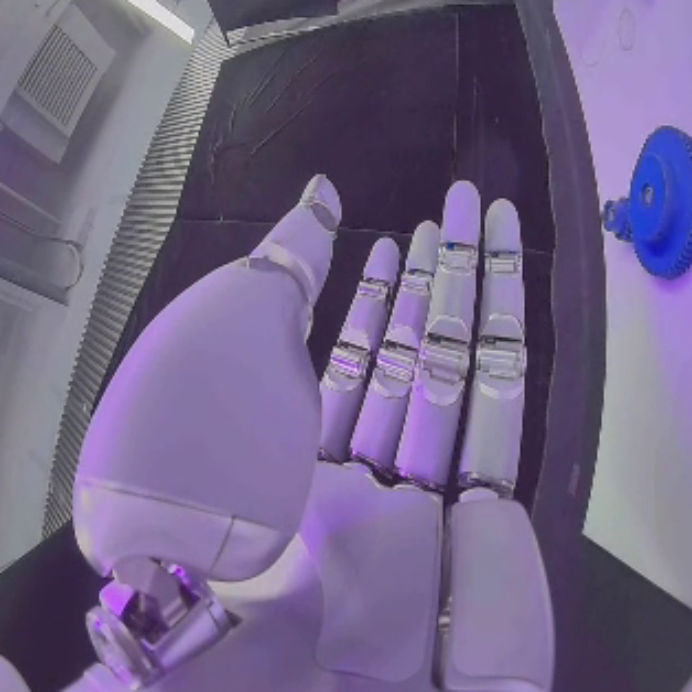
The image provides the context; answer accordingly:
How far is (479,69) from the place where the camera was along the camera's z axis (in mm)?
670

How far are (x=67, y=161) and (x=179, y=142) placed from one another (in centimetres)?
82.5

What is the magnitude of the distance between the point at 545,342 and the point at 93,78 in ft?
7.883

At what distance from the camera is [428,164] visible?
0.700m

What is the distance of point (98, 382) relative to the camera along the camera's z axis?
105.9cm

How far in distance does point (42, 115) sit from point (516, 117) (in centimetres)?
222.9

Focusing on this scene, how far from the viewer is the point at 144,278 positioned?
3.458 feet

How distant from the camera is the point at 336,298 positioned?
731 millimetres

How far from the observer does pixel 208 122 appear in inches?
42.45

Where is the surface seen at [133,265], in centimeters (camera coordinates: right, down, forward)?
(-97.1, -27.7, 111.0)

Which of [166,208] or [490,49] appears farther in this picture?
[166,208]

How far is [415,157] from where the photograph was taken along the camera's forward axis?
0.714m

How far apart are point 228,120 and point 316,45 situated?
451 millimetres

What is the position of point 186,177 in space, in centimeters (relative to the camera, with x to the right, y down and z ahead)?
(-67.8, -57.8, 106.4)

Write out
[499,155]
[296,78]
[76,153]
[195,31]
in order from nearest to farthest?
[499,155] → [296,78] → [76,153] → [195,31]

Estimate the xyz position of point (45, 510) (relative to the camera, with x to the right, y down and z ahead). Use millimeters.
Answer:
(-1685, 885, 1088)

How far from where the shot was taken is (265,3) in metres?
0.892

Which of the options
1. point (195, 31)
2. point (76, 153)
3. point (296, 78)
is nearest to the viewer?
point (296, 78)

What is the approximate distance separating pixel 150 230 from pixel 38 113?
104.1 cm

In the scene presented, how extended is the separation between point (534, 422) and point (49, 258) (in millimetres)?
2193

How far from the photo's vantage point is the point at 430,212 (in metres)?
0.680

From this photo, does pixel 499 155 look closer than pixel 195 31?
Yes

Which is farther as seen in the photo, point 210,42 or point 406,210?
point 210,42
